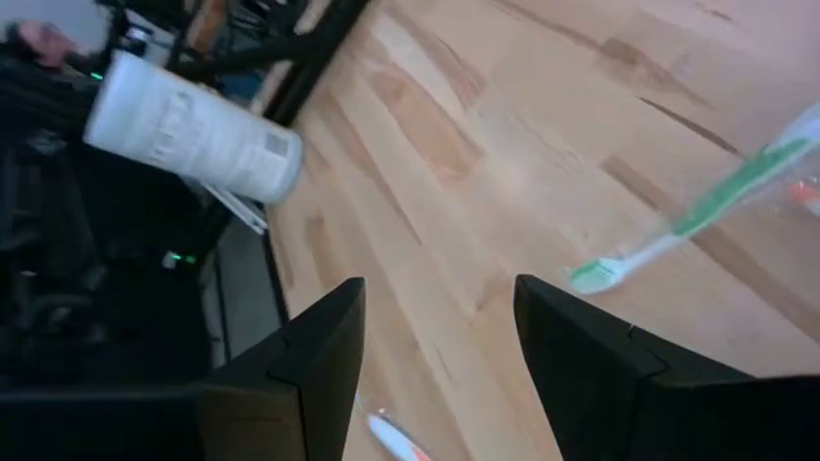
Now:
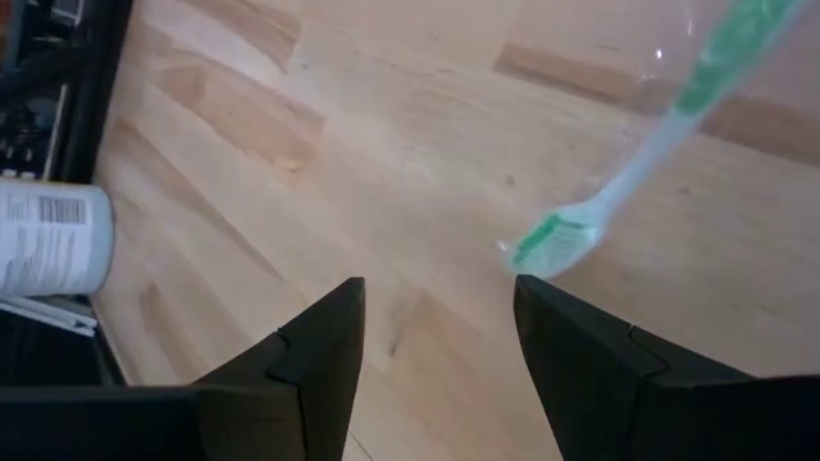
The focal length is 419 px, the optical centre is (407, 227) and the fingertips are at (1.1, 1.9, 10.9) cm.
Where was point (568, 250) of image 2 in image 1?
[600, 282]
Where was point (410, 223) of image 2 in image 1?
[515, 236]
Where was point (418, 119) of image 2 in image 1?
[543, 177]
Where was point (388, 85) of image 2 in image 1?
[532, 148]
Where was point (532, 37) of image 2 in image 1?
[628, 156]
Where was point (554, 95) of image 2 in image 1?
[626, 194]
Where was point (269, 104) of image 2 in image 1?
[448, 128]
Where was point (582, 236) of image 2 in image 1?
[609, 277]
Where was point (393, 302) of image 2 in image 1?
[490, 279]
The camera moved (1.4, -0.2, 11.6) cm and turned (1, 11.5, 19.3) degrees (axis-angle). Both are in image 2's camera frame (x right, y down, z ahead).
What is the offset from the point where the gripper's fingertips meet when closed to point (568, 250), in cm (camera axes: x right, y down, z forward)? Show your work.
Same point in image 1: (600, 282)
Lens distortion: small
With the camera's turn undone = (600, 282) rotated by (-1, -11.5, -19.3) degrees = (515, 236)
Parallax in x = 515 - 568 = -53 px
Pixels from centre = 515 - 407 = 108 px
Depth = (focal length * move right - pixels from centre * move ahead) / parallax = (419 * 1.4 - 108 * 11.6) / (-53) = (586.6 - 1252.8) / (-53) = -666.2 / (-53) = 12.6 cm
Right of the camera = (x - centre x) * depth / focal length = (568 - 407) * 12.6 / 419 = 4.8 cm
Down from the camera = (y - centre y) * depth / focal length = (250 - 227) * 12.6 / 419 = 0.7 cm
Offset = (right, down, depth) - fingertips = (4.8, 0.7, 12.6) - (1.1, 1.9, 10.9) = (3.7, -1.2, 1.7) cm
Would the fingertips close on that exact spot? no
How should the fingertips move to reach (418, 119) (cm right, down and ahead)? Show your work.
Same point in image 1: (543, 177)
Lens distortion: small
With the camera's turn undone = (543, 177) rotated by (-1, -11.5, -19.3) degrees = (434, 159)
Parallax in y = 159 - 119 = 40 px
Pixels from centre = 159 - 227 = -68 px
Depth = (focal length * move down - pixels from centre * move ahead) / parallax = (419 * (-0.2) - (-68) * 11.6) / 40 = (-83.8 - (-788.8)) / 40 = 705 / 40 = 17.6 cm
Right of the camera = (x - centre x) * depth / focal length = (418 - 407) * 17.6 / 419 = 0.5 cm
Down from the camera = (y - centre y) * depth / focal length = (119 - 227) * 17.6 / 419 = -4.5 cm
Offset = (right, down, depth) - fingertips = (0.5, -4.5, 17.6) - (1.1, 1.9, 10.9) = (-0.6, -6.4, 6.7) cm
Would the fingertips close on that exact spot? no
